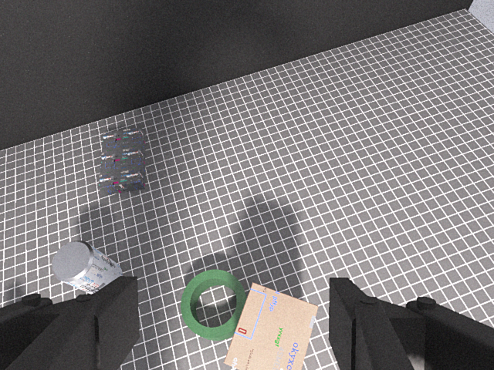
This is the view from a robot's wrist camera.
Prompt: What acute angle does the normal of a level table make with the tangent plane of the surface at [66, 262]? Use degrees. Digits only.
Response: 90

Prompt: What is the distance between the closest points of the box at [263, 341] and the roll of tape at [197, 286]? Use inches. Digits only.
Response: 0.8

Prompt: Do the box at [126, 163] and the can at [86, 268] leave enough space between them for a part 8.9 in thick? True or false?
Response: False

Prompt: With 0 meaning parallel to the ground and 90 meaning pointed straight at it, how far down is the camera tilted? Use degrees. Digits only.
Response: 61

